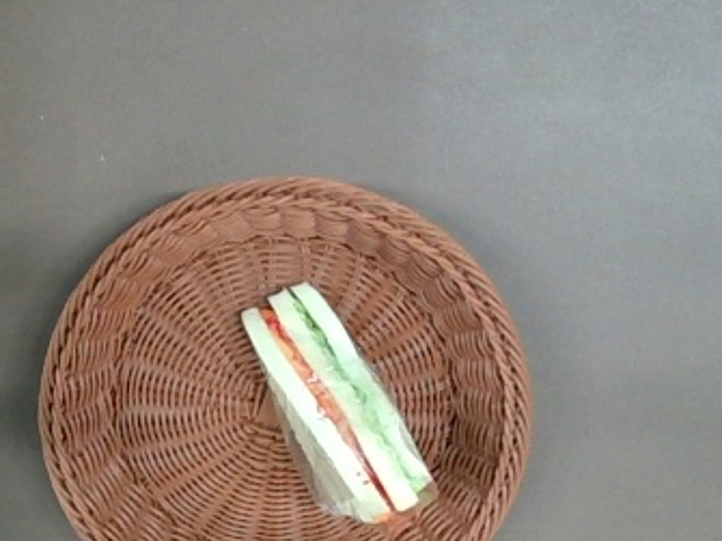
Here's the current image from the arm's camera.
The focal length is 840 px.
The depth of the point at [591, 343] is 22.0 inches.
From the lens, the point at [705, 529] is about 23.1 inches away.
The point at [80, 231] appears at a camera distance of 20.2 inches.
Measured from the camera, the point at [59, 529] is 21.4 inches away.
